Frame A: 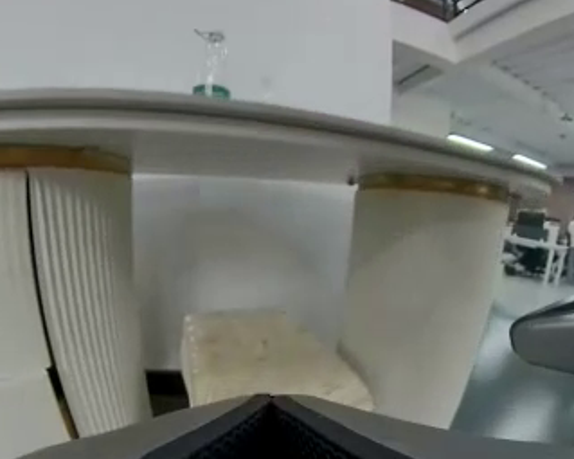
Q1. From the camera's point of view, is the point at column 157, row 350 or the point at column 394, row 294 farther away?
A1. The point at column 157, row 350

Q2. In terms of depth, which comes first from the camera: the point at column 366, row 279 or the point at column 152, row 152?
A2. The point at column 152, row 152

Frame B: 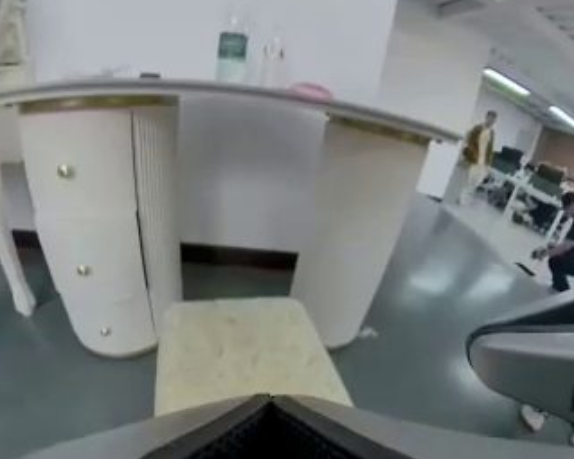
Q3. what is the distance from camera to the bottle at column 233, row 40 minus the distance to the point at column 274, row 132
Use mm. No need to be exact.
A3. -311 millimeters

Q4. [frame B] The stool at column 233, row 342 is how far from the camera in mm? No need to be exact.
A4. 359 millimeters

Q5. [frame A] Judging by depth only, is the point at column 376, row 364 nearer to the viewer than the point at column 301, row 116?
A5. No

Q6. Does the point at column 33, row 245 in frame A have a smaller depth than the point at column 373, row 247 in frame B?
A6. Yes

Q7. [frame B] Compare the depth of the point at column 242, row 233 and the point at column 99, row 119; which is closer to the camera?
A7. The point at column 99, row 119

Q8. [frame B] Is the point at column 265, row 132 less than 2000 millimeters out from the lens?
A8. Yes

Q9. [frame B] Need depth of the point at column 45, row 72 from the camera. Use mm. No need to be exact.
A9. 728 millimeters

